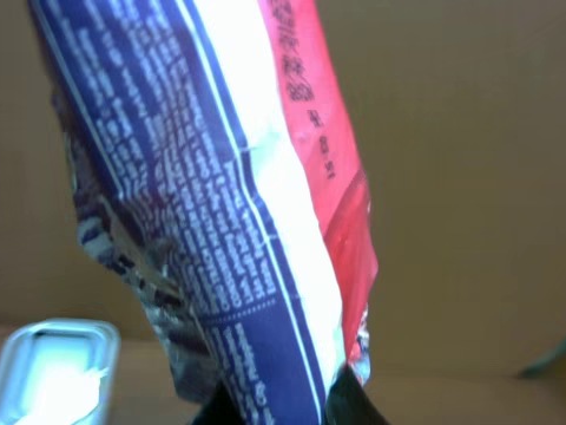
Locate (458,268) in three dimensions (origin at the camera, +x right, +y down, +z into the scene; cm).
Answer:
(23.1, 7.4, 50.0)

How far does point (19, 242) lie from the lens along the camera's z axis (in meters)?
0.411

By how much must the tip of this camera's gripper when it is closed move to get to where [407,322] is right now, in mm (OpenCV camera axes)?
(180, 126, 458)

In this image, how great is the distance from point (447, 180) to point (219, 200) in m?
0.400

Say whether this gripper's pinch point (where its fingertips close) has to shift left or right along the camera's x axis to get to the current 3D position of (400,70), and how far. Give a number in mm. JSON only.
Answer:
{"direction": "right", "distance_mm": 103}

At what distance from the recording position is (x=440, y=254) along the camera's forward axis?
48.2 cm

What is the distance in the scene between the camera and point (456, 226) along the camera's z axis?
456 mm

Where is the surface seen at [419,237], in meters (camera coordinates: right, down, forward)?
(0.165, 0.031, 0.461)

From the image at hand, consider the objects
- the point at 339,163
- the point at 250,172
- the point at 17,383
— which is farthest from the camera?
the point at 17,383

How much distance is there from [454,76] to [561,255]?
32.8 centimetres

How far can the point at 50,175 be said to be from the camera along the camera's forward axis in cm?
36.7

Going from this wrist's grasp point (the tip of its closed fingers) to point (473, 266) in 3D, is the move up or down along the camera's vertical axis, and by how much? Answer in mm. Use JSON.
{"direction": "down", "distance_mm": 37}

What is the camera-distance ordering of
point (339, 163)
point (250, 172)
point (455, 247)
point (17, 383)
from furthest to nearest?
point (455, 247), point (17, 383), point (339, 163), point (250, 172)

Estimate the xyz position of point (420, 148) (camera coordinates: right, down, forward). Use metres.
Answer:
(0.139, -0.065, 0.385)

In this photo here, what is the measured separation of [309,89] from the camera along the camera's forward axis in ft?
0.254

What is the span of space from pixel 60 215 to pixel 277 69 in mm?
401

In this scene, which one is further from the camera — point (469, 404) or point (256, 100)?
point (469, 404)

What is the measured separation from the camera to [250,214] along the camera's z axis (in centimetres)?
6.1

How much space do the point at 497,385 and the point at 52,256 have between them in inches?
27.31

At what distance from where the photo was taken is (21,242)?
41.1 centimetres

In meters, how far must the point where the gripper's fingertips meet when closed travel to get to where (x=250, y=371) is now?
0.035

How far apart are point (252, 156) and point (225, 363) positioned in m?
0.034

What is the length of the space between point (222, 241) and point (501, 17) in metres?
0.359

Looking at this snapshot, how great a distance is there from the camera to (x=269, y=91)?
2.57 inches

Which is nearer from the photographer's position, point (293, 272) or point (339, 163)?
point (293, 272)

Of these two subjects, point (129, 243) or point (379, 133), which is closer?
point (129, 243)

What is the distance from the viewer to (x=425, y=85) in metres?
0.345
